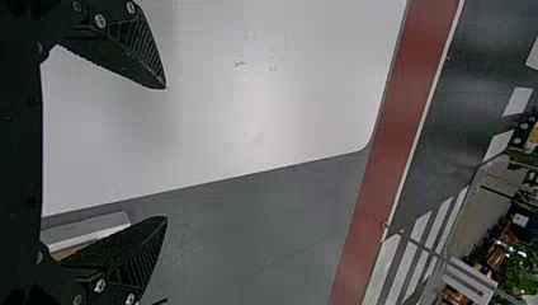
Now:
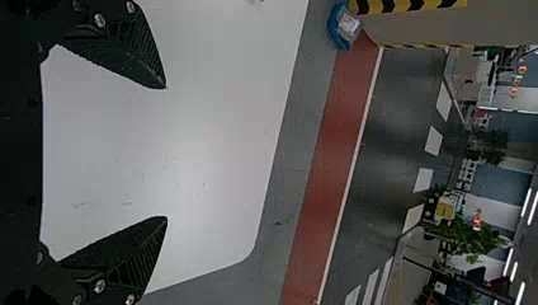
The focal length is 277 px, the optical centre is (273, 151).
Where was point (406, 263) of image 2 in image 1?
[484, 192]
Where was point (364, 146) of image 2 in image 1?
[449, 65]
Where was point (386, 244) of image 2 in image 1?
[462, 173]
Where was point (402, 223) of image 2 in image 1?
[484, 151]
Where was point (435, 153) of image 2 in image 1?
[537, 68]
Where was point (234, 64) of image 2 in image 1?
out of view
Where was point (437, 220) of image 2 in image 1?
[528, 148]
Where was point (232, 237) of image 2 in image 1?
[352, 128]
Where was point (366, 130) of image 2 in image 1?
[452, 43]
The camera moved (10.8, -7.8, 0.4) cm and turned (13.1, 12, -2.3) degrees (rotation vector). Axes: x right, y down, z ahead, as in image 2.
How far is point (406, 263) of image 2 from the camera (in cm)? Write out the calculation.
In image 1: (484, 192)
Lens distortion: small
With the camera's turn undone = (484, 192) rotated by (-13.1, -12, 2.3) degrees = (410, 258)
Parallax in y = 258 - 263 = -5 px, too small to triangulate
Depth by eye ≈ 669.3 cm
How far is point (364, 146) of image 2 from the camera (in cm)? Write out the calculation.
In image 1: (449, 65)
Lens distortion: small
With the camera's turn undone = (449, 65) rotated by (-13.1, -12, 2.3) degrees = (373, 141)
Parallax in x = 373 - 364 = 9 px, too small to triangulate
Depth by eye ≈ 312.5 cm
